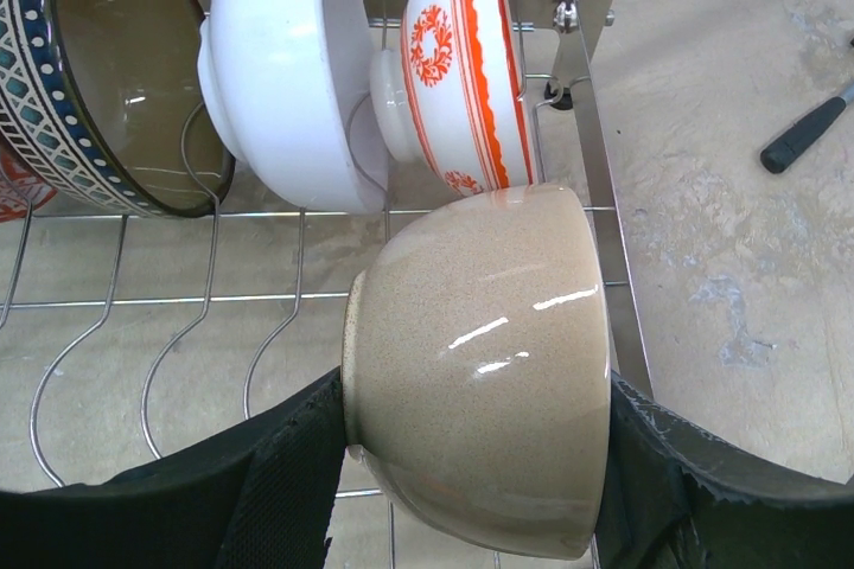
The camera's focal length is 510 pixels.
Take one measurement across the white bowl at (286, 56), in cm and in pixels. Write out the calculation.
Real size ≈ 5.9 cm
Edge pixels: (208, 106), (370, 106)
Apparent size = 370 - 208 = 162 px
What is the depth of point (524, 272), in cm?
11.3
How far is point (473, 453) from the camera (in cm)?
11.0
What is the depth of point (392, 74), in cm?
20.4
